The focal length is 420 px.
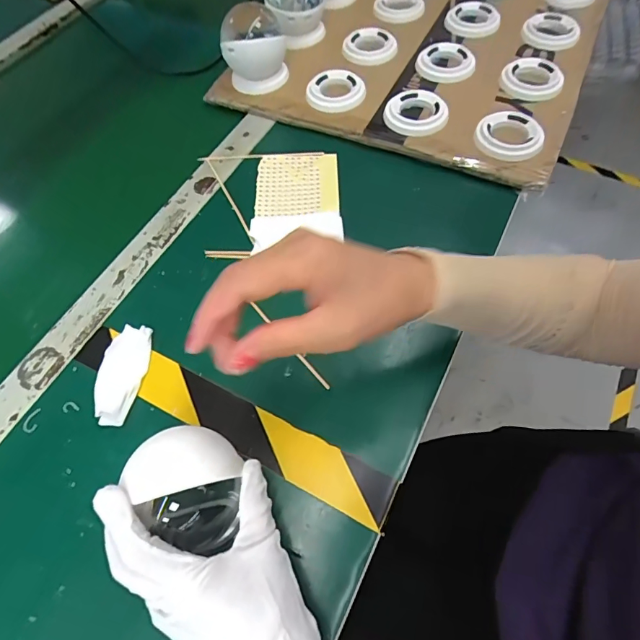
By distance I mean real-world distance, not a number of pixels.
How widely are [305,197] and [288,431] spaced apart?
0.836ft

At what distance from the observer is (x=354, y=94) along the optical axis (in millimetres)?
526

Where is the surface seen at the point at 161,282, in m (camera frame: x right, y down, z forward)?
(-0.156, -0.037, 0.418)

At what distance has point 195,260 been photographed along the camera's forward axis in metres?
0.431

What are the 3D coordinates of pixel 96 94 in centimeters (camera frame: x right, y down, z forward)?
(-39.0, -39.4, 73.8)

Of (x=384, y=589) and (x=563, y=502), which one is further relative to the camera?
(x=384, y=589)

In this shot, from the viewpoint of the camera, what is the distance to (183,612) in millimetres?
241

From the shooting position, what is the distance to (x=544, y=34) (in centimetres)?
59.9

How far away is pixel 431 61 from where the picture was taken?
56.5 cm

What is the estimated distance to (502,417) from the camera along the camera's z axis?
3.780 ft

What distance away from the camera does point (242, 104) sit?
1.801ft

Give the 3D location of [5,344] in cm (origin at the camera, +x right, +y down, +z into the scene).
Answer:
(-88.2, 6.8, 119.5)

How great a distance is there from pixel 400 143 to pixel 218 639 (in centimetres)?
47.4

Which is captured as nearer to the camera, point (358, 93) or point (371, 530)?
point (371, 530)

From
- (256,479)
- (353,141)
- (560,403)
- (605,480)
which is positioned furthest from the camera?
(560,403)

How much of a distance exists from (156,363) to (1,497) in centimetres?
14.8

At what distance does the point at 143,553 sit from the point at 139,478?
0.135ft

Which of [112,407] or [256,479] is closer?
[256,479]

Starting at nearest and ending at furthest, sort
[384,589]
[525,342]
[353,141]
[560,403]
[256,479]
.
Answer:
[256,479] → [525,342] → [384,589] → [353,141] → [560,403]

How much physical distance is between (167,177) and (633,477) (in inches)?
34.28

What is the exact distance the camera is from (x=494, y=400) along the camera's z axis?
1137 mm

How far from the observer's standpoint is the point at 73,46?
68.7 cm

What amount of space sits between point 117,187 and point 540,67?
79.6 centimetres
